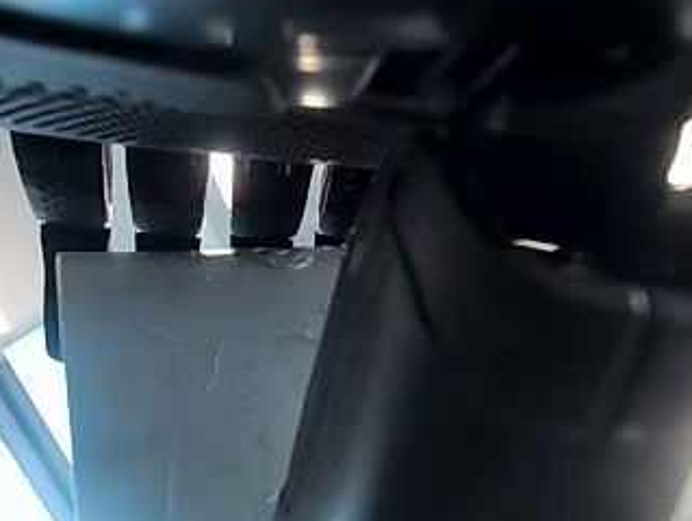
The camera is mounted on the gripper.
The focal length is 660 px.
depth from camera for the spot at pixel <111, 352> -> The spot at pixel <111, 352> sits about 11.0 centimeters away.
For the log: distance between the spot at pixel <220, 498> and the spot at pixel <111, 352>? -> ~3.3 centimeters
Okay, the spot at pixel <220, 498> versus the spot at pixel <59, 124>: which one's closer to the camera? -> The spot at pixel <59, 124> is closer.
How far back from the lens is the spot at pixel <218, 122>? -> 7.2 centimeters from the camera.
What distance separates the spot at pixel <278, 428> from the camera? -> 11.9 centimeters from the camera.
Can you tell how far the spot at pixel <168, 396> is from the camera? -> 11.3 centimeters.
